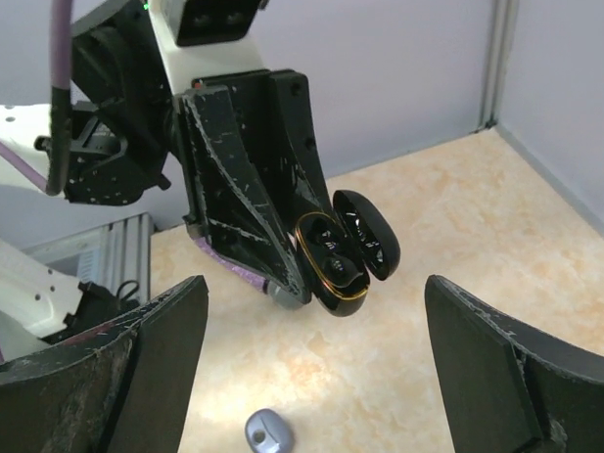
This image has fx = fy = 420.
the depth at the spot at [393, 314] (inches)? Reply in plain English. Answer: The camera is 23.7 inches from the spot at [393, 314].
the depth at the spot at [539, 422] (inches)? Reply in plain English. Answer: The camera is 2.7 inches from the spot at [539, 422].
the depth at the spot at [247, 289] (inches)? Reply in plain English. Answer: The camera is 26.9 inches from the spot at [247, 289].
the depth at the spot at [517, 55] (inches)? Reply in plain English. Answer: The camera is 28.9 inches from the spot at [517, 55].
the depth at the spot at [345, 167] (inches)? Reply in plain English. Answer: The camera is 35.1 inches from the spot at [345, 167].
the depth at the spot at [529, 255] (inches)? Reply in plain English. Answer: The camera is 24.3 inches from the spot at [529, 255].
